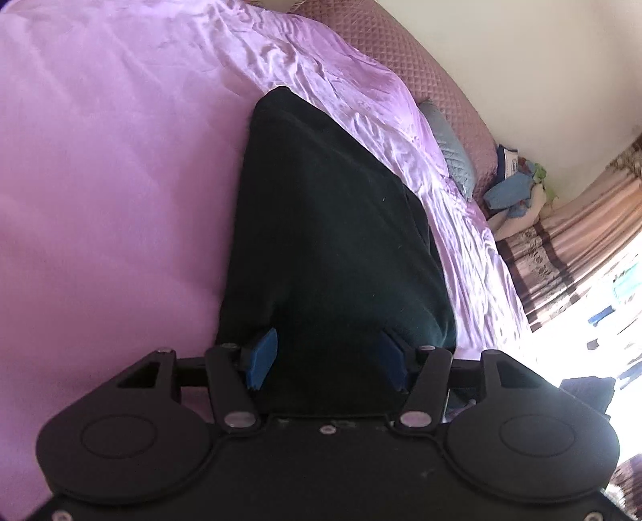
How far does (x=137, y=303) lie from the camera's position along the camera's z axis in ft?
0.338

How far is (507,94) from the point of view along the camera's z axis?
173.0 centimetres

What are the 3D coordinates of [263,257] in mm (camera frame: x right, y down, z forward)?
(-32, -2, 150)

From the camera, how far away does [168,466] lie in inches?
1.65

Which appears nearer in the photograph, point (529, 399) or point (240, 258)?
point (529, 399)

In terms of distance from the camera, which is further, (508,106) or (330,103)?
(508,106)

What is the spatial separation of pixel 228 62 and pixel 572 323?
2.879 m

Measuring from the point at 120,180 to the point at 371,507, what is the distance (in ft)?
0.538

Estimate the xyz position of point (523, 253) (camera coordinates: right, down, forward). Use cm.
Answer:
(139.7, -5.7, 181.6)

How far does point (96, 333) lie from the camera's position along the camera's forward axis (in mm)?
83

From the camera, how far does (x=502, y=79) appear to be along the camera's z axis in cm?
166.0

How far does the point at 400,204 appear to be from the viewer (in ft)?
1.000

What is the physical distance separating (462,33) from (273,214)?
2321mm

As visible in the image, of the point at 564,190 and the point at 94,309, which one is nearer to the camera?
the point at 94,309

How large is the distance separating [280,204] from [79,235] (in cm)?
11.5

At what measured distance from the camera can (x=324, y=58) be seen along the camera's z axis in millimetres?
1105

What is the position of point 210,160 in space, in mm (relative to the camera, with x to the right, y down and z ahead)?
(-82, -71, 191)

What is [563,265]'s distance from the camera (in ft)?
5.055

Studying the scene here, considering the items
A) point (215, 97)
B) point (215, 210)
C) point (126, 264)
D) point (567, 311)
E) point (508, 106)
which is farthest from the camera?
point (508, 106)

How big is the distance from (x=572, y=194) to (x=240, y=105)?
2890 mm

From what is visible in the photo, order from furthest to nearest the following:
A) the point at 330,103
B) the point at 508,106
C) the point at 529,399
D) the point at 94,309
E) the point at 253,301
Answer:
the point at 508,106 > the point at 330,103 > the point at 253,301 > the point at 94,309 > the point at 529,399

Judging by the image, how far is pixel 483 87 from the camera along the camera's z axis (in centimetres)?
174.5

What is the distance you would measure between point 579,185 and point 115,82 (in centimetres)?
318.8
